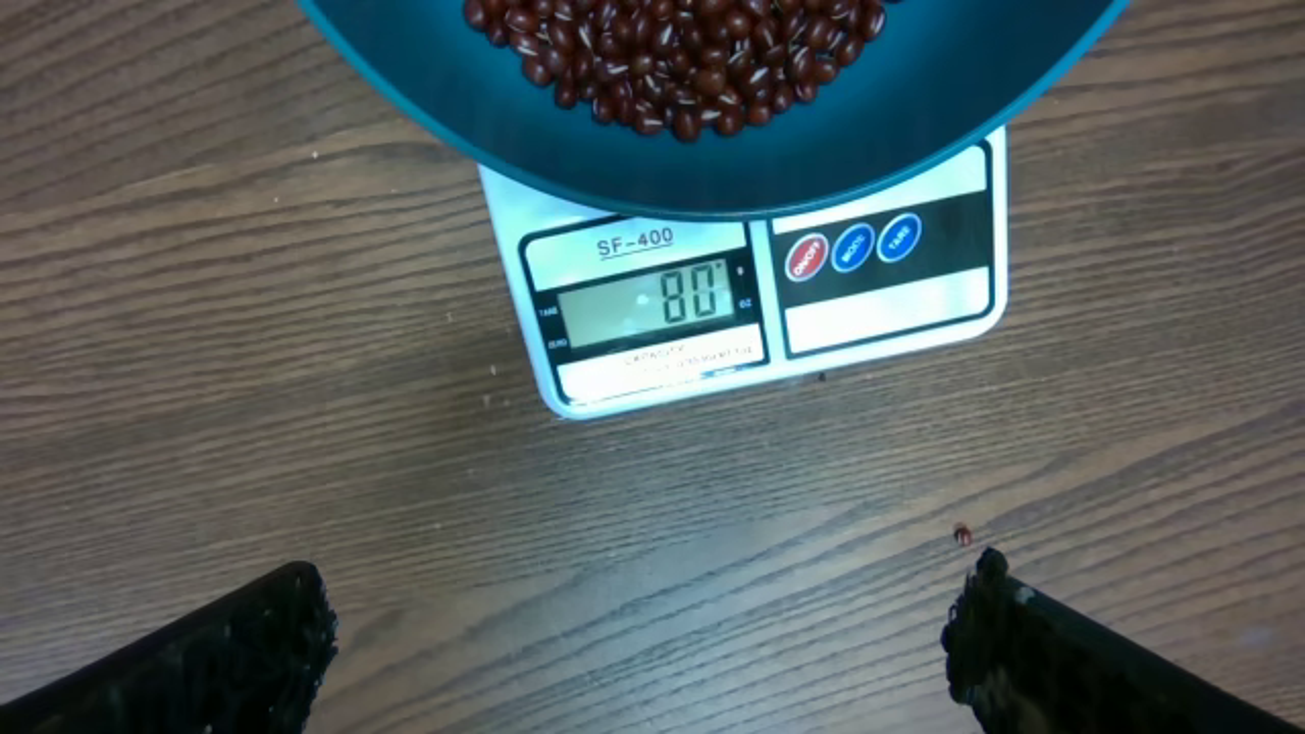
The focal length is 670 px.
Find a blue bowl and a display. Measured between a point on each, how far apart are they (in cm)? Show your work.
Blue bowl: pixel (967, 58), depth ≈ 13.9 cm
Display: pixel (663, 298), depth ≈ 20.5 cm
Difference in the image plane ≈ 7.8 cm
Depth difference = 20.5 - 13.9 = 6.6 cm
Total distance = √(difference in the image plane² + depth difference²) = √(7.8² + 6.6²) = 10.2 cm
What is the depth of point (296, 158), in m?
0.21
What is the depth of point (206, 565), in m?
0.24
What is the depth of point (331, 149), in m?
0.21
